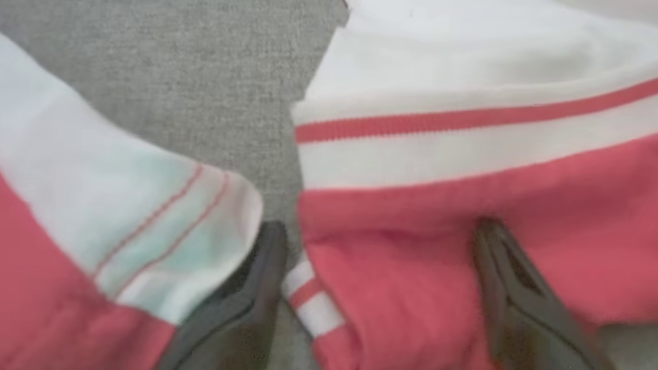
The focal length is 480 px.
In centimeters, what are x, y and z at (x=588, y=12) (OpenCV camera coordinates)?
(6.8, -4.5, 11.9)

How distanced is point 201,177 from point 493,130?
0.186 ft

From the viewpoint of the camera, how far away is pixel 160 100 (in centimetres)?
12.2

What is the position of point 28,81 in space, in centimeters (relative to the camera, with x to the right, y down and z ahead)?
(-6.2, -2.1, 10.5)

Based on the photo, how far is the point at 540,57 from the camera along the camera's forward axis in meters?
0.103

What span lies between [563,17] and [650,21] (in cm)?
2.3

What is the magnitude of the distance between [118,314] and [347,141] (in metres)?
0.049

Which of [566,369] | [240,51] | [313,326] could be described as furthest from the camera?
[240,51]

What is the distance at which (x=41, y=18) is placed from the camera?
14.2cm

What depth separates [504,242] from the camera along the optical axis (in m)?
0.090

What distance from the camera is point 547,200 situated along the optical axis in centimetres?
9.3

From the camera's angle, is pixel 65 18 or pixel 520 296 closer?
pixel 520 296

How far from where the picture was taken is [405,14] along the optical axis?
12.8 centimetres

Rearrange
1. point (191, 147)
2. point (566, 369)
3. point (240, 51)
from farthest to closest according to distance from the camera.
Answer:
1. point (240, 51)
2. point (191, 147)
3. point (566, 369)

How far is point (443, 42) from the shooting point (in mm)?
110

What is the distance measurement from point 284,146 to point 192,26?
53 mm

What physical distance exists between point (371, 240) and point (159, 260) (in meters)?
0.039

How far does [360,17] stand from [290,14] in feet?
0.079

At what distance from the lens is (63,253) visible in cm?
7.7

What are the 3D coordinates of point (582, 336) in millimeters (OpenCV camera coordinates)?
(39, 24, 69)

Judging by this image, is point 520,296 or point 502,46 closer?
point 520,296

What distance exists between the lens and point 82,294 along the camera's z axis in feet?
0.249

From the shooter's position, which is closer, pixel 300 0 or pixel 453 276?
pixel 453 276
